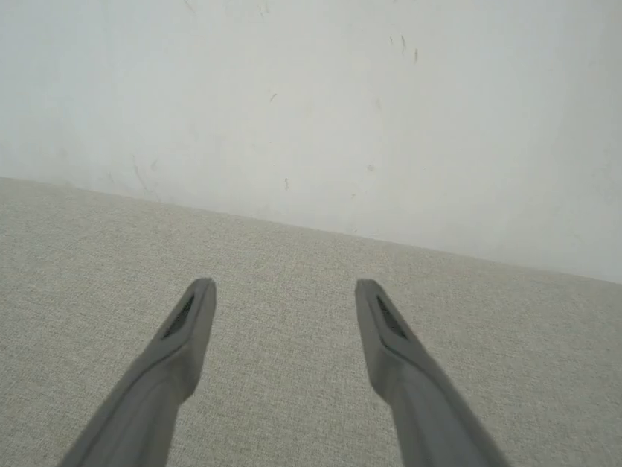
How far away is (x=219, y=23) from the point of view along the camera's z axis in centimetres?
47.1

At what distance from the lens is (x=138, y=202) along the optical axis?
1.565 feet

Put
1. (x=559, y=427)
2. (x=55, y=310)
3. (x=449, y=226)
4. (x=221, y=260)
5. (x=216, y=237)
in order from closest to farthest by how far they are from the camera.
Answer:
(x=559, y=427) → (x=55, y=310) → (x=221, y=260) → (x=216, y=237) → (x=449, y=226)

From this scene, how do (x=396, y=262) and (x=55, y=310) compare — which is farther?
(x=396, y=262)

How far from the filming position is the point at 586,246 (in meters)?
0.56

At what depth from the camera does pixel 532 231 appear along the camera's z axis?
1.821 ft

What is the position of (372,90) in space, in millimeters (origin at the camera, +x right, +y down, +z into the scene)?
(79, -186, 487)

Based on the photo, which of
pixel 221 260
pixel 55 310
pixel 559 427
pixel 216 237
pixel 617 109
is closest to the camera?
pixel 559 427

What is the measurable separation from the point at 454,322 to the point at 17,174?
0.78 m

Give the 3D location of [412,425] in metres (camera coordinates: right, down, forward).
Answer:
(0.019, 0.037, 0.071)

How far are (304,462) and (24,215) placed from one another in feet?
1.33

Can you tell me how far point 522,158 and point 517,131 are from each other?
3.9 cm

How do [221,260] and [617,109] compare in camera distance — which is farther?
[617,109]

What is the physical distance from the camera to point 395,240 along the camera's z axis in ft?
1.96

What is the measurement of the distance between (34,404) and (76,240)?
19.3 cm

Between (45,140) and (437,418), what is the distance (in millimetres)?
750

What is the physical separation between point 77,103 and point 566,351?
70.6cm

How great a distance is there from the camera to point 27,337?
250 millimetres

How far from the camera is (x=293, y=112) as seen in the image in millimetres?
517

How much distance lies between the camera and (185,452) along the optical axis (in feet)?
0.67

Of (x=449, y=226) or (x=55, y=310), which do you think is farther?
(x=449, y=226)

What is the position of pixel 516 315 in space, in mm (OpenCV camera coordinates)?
(192, 77, 352)

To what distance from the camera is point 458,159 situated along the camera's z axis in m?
0.52
